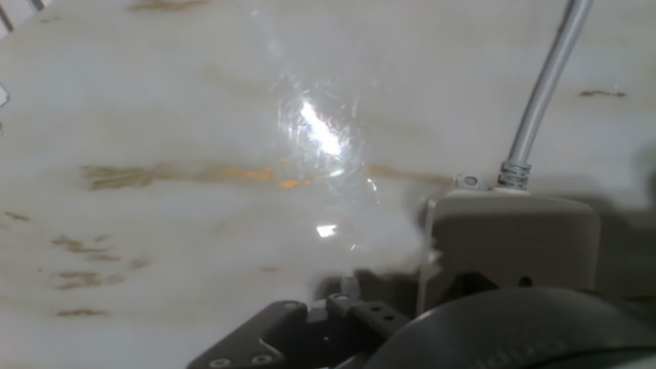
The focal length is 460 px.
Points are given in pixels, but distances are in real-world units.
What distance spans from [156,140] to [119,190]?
34mm

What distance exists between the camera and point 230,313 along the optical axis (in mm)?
249

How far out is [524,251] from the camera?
8.22 inches

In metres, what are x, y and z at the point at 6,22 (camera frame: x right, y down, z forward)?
(-0.180, -0.090, 0.253)

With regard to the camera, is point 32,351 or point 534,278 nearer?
point 534,278

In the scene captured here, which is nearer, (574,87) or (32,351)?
(574,87)

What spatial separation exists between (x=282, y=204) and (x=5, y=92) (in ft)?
0.536

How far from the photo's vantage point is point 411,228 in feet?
0.793

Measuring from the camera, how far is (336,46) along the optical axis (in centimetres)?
24.2

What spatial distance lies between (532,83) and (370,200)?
101 millimetres

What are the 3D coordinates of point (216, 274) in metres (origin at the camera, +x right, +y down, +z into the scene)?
(-0.063, 0.047, 0.249)

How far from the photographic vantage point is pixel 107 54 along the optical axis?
25.0cm

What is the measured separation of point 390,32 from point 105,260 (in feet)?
0.640

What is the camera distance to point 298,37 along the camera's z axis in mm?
243

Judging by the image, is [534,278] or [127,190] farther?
[127,190]

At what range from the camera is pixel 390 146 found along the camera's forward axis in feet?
0.792

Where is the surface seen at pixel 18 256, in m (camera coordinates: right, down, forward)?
(-0.174, 0.039, 0.256)

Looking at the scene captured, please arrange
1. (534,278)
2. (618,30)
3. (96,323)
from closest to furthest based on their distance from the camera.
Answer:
(534,278)
(618,30)
(96,323)

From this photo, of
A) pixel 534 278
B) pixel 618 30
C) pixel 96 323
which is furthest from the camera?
pixel 96 323

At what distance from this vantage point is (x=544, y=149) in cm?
23.6

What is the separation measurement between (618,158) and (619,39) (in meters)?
0.059

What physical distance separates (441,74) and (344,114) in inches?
2.10

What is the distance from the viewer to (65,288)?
0.835 feet
